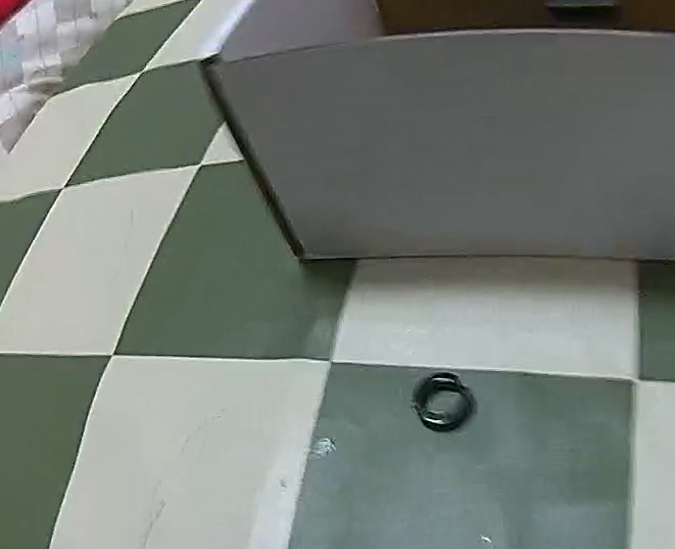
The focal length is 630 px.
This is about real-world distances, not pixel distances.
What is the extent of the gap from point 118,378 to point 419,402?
3.68 inches

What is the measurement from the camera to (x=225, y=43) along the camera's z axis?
0.136 meters

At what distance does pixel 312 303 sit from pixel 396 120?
0.190ft

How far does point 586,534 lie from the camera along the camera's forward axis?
0.114 metres

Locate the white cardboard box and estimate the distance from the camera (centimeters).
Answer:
[603,142], 12.7 centimeters

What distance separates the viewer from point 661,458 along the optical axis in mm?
119

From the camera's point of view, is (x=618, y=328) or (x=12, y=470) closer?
(x=618, y=328)

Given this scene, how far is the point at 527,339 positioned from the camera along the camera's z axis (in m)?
0.146

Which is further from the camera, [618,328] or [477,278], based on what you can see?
[477,278]

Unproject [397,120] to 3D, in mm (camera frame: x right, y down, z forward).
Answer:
(12, -35, 139)

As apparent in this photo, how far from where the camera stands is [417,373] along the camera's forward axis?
150 millimetres

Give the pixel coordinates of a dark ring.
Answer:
(444, 401)

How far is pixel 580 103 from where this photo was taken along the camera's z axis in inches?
4.77

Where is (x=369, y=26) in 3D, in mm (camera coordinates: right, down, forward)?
(7, -95, 227)

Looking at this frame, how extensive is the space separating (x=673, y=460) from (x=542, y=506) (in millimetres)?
31

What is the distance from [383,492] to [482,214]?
72 mm

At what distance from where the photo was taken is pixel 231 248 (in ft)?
0.648

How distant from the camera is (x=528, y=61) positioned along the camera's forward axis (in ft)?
0.384

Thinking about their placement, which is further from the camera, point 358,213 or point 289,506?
point 358,213
